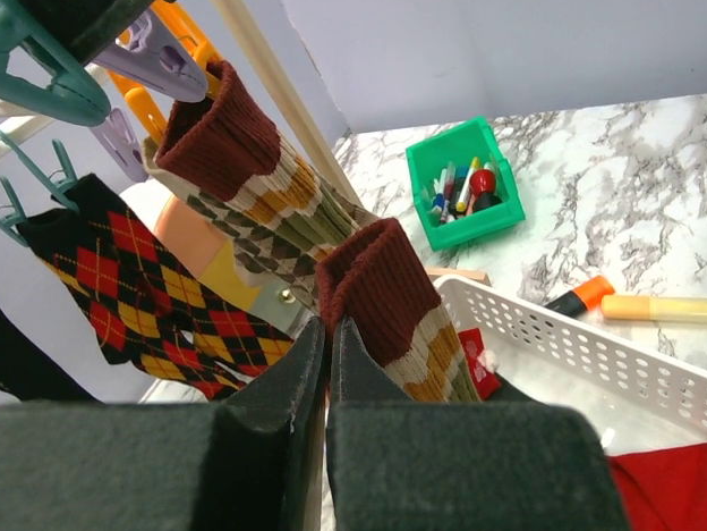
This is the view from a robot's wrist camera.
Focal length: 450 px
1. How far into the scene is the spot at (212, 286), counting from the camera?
20.0 inches
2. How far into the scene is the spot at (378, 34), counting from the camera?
31.3 inches
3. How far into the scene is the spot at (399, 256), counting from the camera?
6.5 inches
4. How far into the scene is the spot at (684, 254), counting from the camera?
17.4 inches
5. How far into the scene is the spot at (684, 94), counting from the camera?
24.9 inches
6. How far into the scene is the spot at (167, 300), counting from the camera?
16.7 inches
